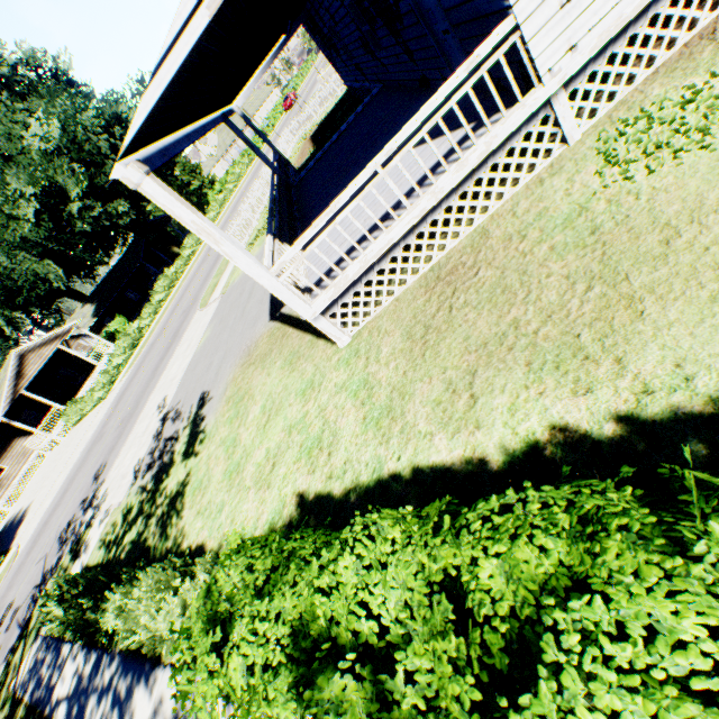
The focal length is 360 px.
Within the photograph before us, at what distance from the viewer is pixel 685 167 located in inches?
160

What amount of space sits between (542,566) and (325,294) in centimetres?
557

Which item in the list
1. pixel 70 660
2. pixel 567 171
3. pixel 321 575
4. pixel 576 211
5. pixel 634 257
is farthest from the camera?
pixel 70 660

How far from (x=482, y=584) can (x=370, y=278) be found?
17.8ft

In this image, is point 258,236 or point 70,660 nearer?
point 70,660

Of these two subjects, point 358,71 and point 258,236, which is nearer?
point 358,71

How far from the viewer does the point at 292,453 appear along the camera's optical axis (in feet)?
21.1

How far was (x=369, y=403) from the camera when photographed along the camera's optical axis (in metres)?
5.69

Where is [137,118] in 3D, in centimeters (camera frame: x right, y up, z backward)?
(-279, 303, -452)

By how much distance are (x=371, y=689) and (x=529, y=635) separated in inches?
30.6

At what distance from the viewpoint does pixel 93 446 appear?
19922mm

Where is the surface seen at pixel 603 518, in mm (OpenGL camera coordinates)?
(1016, -661, -1495)

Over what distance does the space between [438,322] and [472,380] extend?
1.34m

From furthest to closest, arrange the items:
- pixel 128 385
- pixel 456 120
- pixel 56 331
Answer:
1. pixel 56 331
2. pixel 128 385
3. pixel 456 120

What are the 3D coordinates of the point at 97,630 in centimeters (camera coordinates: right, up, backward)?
(-523, -541, -717)

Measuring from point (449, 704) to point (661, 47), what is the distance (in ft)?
26.1

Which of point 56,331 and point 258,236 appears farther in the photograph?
point 56,331

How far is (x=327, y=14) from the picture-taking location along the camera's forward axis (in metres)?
12.6

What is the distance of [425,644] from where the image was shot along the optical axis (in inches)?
67.7

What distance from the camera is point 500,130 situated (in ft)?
17.4

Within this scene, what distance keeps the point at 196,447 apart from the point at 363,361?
236 inches

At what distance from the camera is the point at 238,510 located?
21.8ft

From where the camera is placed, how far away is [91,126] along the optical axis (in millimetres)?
28625
